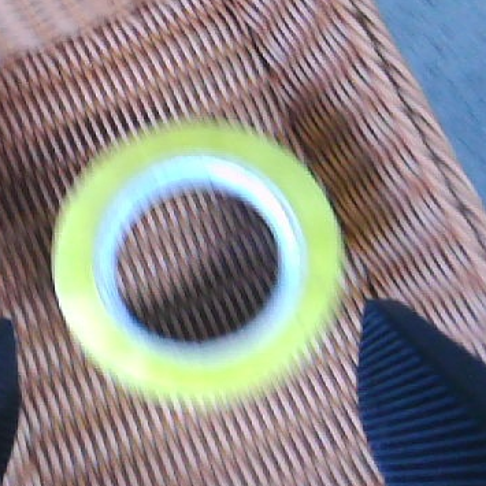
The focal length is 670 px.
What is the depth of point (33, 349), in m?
0.310
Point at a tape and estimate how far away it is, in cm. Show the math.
Pixel: (178, 159)
Edges: (52, 263), (341, 263)
Size in pixels = 341 − 52 = 289 px
Real size ≈ 11.6 cm
Depth = focal length × real size ÷ size in pixels = 670 × 11.6 ÷ 289 = 26.9 cm
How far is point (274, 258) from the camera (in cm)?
31.6
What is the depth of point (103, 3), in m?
0.339
